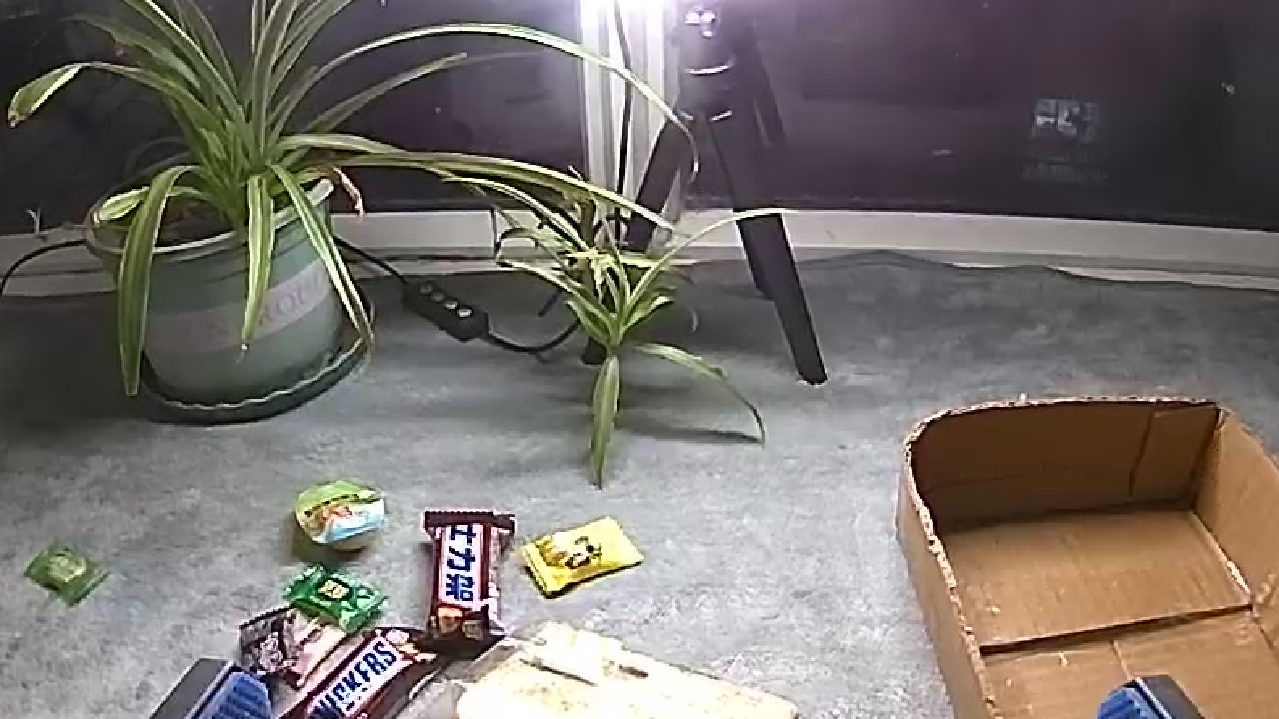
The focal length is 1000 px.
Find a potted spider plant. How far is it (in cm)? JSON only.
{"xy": [205, 286], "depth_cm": 47.9}
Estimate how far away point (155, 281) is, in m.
0.475
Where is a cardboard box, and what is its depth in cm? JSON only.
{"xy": [1086, 548], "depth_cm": 42.9}
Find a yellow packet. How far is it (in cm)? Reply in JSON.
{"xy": [574, 556], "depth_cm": 43.6}
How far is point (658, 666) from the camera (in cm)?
35.9
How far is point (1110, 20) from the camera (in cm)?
58.7
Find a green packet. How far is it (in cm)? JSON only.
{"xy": [63, 571], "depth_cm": 42.7}
